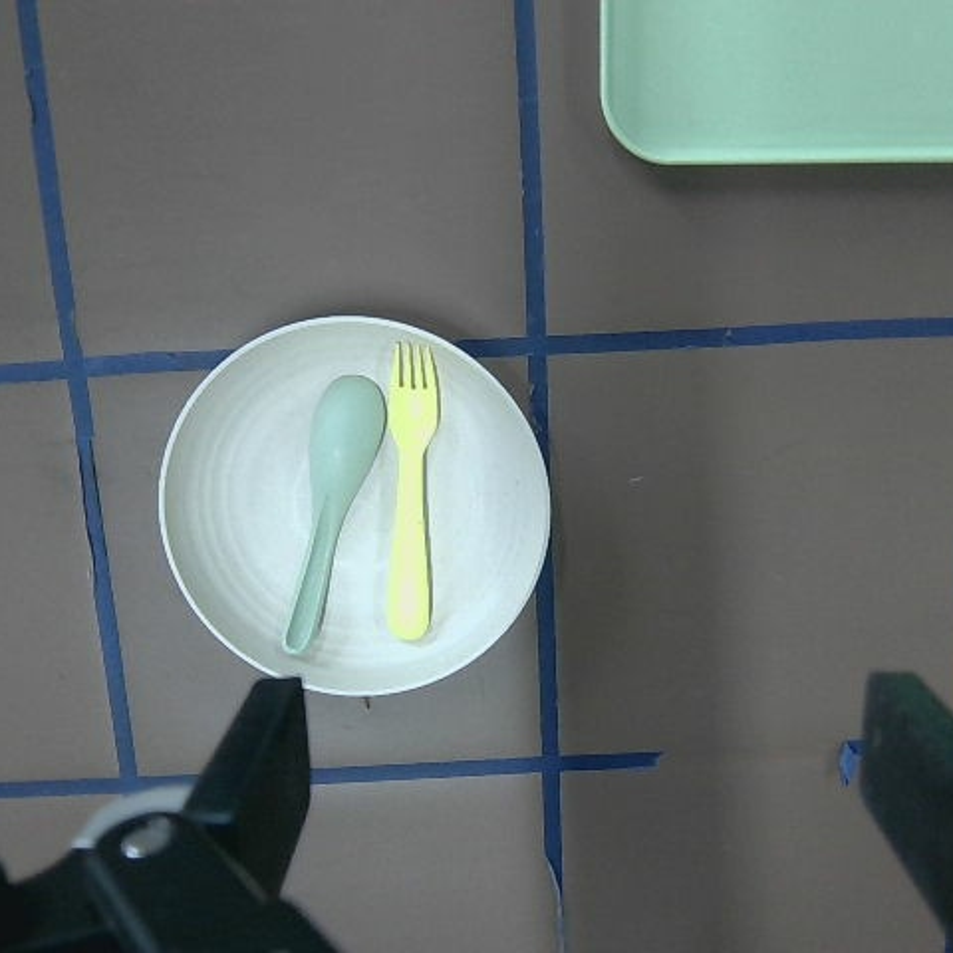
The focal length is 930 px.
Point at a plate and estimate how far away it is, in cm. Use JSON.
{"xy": [233, 501], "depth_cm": 49.2}
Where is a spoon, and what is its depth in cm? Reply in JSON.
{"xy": [348, 425], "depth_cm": 47.6}
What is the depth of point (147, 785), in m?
0.528
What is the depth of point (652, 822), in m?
0.538
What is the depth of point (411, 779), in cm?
53.2
